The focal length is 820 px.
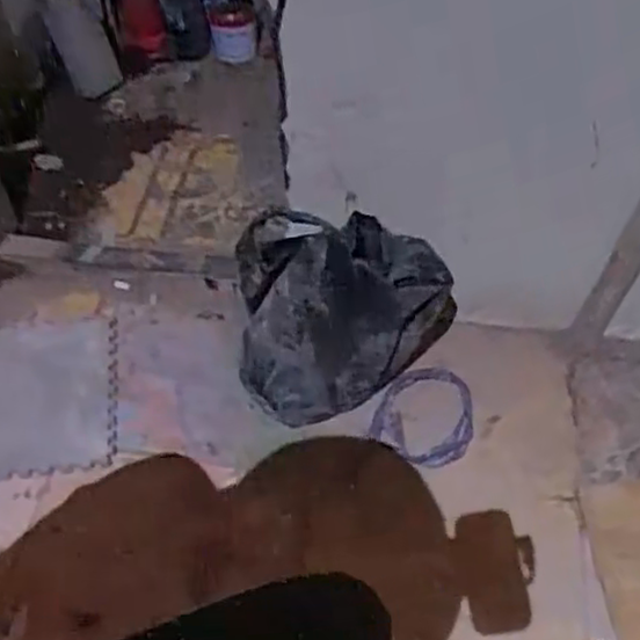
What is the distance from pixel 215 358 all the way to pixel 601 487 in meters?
0.637

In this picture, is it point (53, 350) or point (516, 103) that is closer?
point (516, 103)

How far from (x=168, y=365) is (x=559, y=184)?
2.192ft

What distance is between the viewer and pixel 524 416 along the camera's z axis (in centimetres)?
126.4

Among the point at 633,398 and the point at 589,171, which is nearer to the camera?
the point at 589,171

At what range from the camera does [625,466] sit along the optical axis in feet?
4.001

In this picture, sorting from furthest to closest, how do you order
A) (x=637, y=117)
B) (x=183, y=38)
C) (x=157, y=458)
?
(x=183, y=38) > (x=157, y=458) > (x=637, y=117)

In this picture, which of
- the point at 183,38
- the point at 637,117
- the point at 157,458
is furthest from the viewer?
the point at 183,38

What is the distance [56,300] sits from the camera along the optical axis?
1.437 m

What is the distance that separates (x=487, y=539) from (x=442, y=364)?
1.033 ft

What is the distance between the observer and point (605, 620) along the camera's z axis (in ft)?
3.424

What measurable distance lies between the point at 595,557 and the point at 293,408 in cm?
49.3

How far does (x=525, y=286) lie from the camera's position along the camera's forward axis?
1.329 meters

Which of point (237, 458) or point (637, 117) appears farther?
point (237, 458)

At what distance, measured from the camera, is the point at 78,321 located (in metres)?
1.385

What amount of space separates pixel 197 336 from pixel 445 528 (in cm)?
51.3

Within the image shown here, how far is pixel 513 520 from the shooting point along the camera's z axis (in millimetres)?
1148

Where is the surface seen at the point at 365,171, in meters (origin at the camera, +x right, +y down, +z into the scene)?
(0.067, -0.211, 1.203)

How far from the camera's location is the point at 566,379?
1298 millimetres

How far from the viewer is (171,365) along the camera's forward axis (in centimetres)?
134.5

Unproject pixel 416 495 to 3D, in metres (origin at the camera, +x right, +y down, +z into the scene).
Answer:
(0.145, 0.262, 1.192)

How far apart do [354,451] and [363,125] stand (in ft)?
1.551

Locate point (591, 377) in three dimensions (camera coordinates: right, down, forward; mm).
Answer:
(441, 94, 1302)
